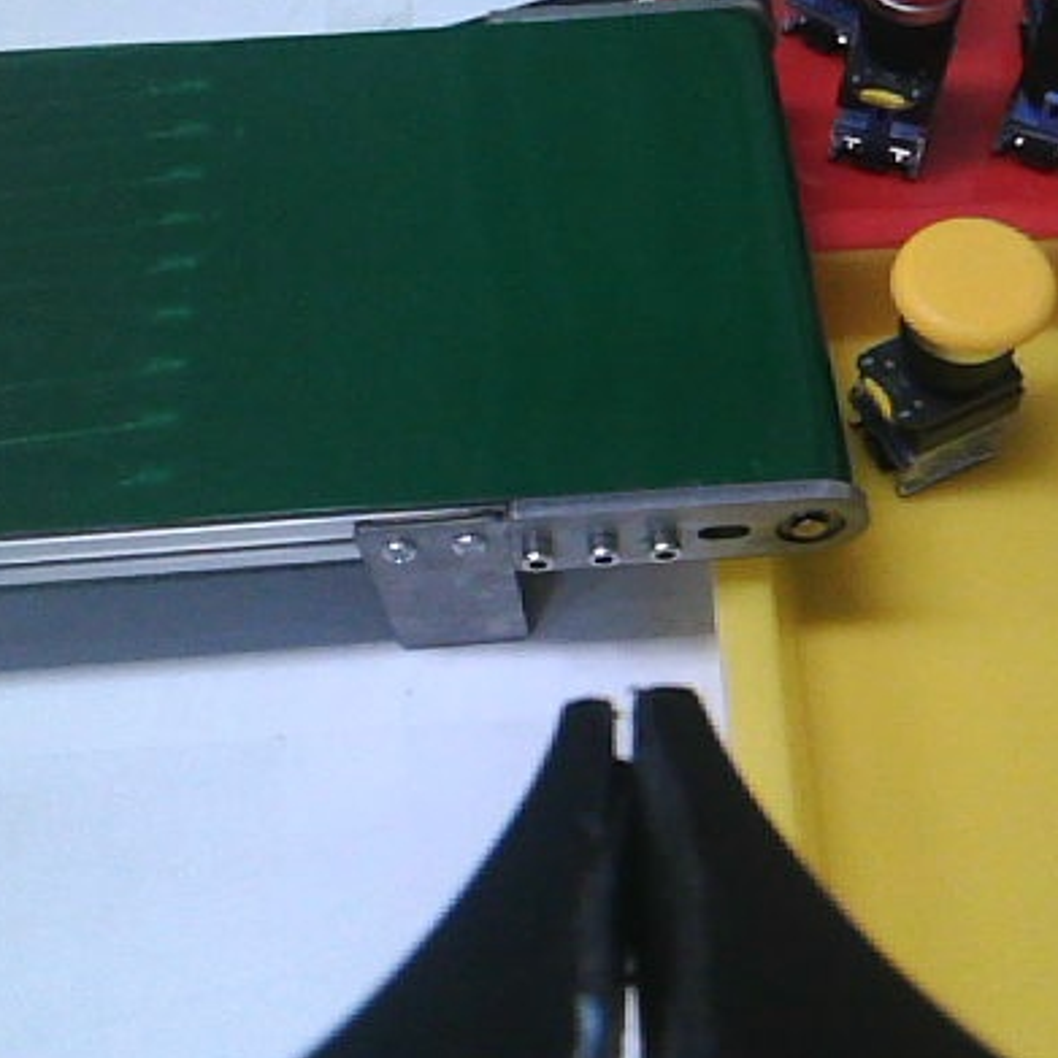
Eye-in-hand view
The yellow button @ (972,282) is approximately 1.4 inches in width.
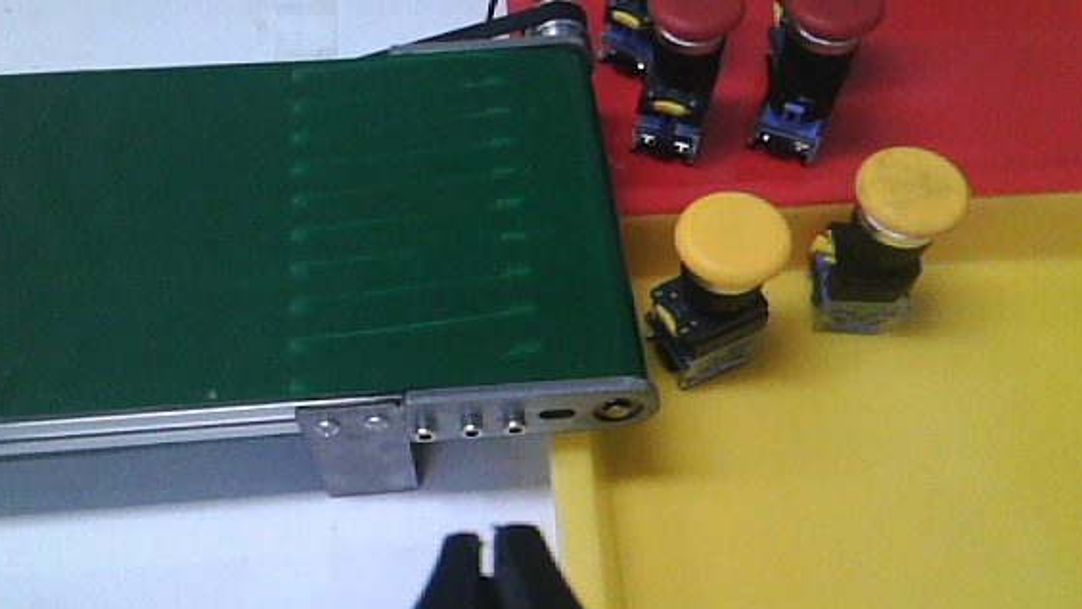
The yellow cap @ (734,238) is approximately 1.4 inches in width.
